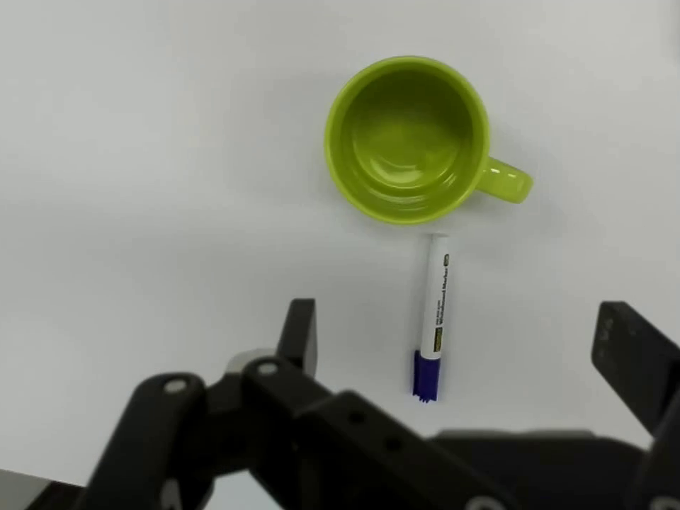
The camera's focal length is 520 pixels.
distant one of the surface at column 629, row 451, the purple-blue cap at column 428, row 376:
purple-blue cap at column 428, row 376
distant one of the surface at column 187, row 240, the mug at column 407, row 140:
surface at column 187, row 240
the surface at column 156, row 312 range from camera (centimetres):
41.6
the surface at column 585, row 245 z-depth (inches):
14.2
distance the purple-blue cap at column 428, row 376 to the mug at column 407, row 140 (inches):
6.8
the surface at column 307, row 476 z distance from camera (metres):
0.098
